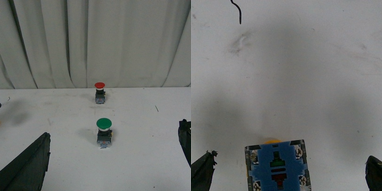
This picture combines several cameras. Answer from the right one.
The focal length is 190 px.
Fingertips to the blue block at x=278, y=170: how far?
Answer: about 1 cm
